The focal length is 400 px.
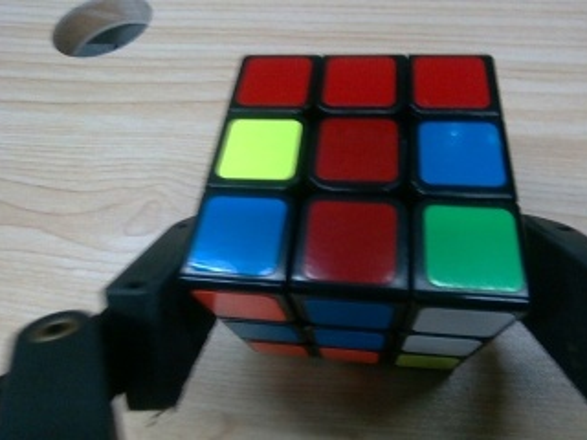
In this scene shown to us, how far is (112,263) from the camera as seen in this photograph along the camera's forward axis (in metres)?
0.136

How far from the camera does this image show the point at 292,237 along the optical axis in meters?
0.063

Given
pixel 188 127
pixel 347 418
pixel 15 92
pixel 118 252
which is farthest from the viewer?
pixel 15 92

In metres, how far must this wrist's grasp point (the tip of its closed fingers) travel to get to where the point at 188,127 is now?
0.089

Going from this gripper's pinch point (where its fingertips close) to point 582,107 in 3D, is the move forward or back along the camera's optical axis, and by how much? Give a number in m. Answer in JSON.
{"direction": "forward", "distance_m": 0.028}

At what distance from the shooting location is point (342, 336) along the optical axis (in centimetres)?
7.6

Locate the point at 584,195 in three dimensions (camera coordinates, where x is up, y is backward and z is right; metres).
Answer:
(0.008, -0.122, 0.095)

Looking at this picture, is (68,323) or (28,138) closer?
(68,323)

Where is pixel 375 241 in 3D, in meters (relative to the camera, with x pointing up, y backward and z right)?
(-0.003, -0.060, 0.012)

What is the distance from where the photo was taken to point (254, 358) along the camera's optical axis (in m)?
0.113

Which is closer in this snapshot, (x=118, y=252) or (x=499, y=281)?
(x=499, y=281)

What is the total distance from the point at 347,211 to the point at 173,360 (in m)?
0.039

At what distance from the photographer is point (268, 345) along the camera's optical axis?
0.319 feet

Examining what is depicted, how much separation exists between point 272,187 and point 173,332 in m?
0.030

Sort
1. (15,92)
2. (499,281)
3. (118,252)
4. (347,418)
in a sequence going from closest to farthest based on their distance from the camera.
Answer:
(499,281) < (347,418) < (118,252) < (15,92)

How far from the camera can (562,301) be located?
0.069m

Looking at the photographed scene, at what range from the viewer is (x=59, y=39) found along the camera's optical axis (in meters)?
0.206

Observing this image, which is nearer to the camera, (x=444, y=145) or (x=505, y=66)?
(x=444, y=145)

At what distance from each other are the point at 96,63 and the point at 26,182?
0.217ft

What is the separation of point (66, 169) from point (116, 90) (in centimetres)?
4.2

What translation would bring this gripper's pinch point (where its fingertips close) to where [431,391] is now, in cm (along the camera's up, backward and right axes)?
(-3.9, 0.9, 1.8)

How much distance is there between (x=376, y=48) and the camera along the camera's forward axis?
0.554ft

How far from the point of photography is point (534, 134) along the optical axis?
0.447 ft

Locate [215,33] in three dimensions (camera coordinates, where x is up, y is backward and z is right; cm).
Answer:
(8.7, -18.9, -3.6)

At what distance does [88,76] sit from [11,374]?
0.546 ft

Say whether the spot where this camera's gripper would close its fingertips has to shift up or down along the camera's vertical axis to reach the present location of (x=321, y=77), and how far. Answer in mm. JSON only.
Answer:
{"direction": "up", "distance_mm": 34}
